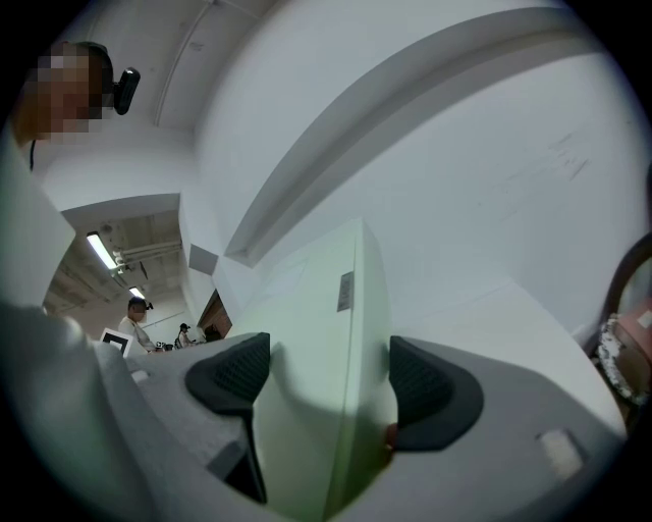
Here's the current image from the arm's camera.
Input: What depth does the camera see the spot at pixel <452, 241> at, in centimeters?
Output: 40.0
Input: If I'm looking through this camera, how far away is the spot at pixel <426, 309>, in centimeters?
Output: 48.1
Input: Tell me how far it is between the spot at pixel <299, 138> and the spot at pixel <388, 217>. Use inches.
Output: 16.2
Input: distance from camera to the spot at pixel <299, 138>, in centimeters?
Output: 43.5
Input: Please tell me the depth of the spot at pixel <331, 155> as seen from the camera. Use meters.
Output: 0.568
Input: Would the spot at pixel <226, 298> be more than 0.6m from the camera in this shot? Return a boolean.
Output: True
